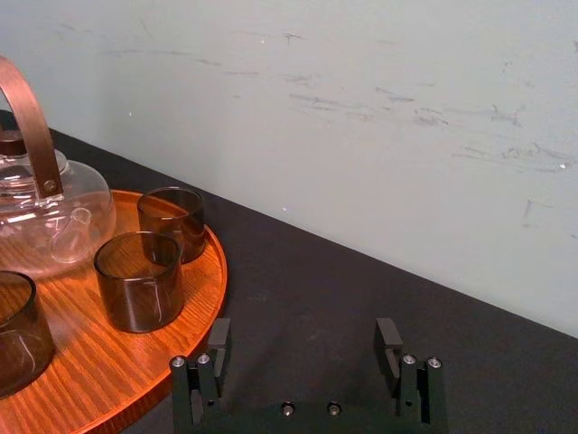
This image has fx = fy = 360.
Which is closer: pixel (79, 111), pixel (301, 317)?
Pixel (301, 317).
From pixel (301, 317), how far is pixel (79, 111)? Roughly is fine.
22 inches.
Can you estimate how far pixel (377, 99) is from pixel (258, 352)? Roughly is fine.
11 inches.
